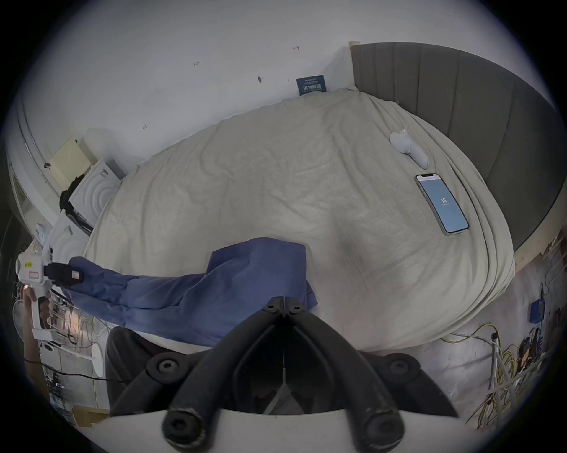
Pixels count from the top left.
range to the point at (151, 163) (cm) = 85.7
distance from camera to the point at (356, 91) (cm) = 65.7
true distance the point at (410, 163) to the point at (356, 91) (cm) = 70.4
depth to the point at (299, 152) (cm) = 40.2
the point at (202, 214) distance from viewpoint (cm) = 37.0
